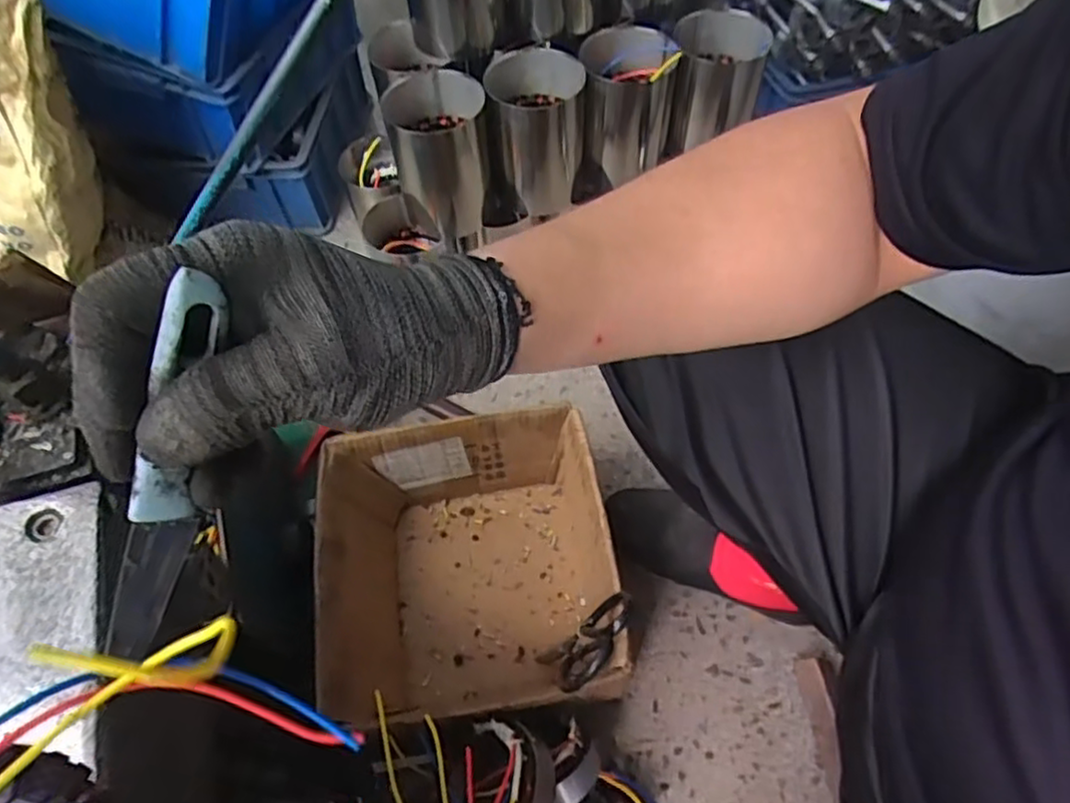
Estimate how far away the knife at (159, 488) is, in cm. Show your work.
Edge pixels: (202, 272), (140, 657)
Real span parallel to the image plane ≈ 14.0 cm
Span in pixels = √((202 - 140)² + (657 - 272)²) = 390 px
Focal length ≈ 680 px
Depth = focal length × real span / span in pixels = 680 × 14.0 / 390 = 24.4 cm
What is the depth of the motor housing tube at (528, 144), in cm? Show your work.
Edge pixels: (534, 46), (534, 220)
Real span parallel to the image plane ≈ 22.7 cm
Span in pixels = 220 - 46 = 174 px
Depth = focal length × real span / span in pixels = 680 × 22.7 / 174 = 88.7 cm
